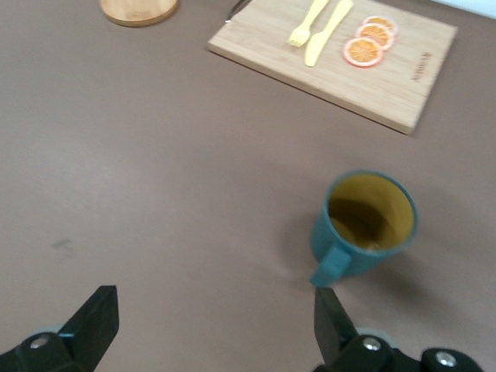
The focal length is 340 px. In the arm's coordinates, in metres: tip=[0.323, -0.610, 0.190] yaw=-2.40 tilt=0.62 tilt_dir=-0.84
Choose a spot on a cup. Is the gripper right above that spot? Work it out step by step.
Cup: at (365, 223)
Where the gripper would land: (227, 341)
Offset right in the picture ≈ 0.159 m
Offset up in the picture ≈ 0.119 m
Picture right, in the arm's axes = (cos(yaw), sin(yaw)) = (cos(-2.40), sin(-2.40)) = (-0.737, -0.675)
Picture up, in the arm's axes = (-sin(yaw), cos(yaw)) = (0.675, -0.737)
Move = offset right × picture right + offset up × picture up = 0.159 × (-0.737, -0.675) + 0.119 × (0.675, -0.737) = (-0.037, -0.195) m
Goal = tip + move = (0.323, -0.610) + (-0.037, -0.195) = (0.286, -0.805) m
Length of the move = √((-0.037)² + (-0.195)²) = 0.198 m
Lined up (within 0.02 m)? 0.198 ≥ 0.02, so no
